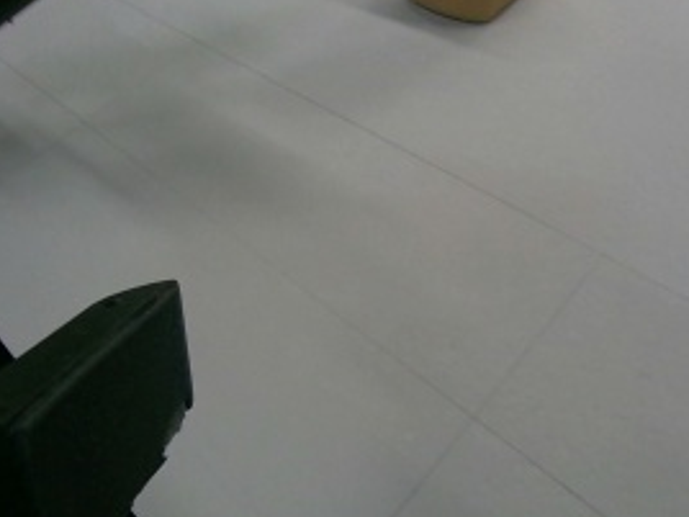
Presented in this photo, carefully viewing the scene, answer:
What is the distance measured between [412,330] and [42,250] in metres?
0.205

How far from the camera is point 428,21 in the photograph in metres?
0.354

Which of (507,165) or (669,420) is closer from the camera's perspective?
(669,420)

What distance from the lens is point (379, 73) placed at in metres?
0.335

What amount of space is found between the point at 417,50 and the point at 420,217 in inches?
5.11

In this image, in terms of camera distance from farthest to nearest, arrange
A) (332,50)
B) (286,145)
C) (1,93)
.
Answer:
(1,93), (332,50), (286,145)

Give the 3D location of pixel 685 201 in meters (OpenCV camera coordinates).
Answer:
(0.154, -0.026, 0.237)

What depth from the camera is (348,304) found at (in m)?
0.250

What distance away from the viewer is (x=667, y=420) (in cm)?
18.9

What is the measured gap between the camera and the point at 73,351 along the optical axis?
72mm

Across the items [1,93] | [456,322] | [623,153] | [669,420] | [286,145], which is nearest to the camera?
[669,420]

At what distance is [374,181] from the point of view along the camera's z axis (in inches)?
11.33

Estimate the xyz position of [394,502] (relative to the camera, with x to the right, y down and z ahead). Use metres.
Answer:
(0.018, 0.088, 0.198)

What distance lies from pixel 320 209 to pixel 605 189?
0.139 meters

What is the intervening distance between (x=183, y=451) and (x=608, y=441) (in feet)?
0.535

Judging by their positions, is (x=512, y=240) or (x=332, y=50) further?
(x=332, y=50)

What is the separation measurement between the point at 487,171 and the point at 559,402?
122mm

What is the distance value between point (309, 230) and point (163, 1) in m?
0.266

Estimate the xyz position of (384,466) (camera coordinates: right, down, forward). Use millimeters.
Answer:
(15, 78, 206)

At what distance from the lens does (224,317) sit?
0.858ft

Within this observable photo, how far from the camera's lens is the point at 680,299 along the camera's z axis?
0.213 m

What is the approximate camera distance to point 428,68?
1.078ft

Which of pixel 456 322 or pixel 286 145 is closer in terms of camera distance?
pixel 456 322
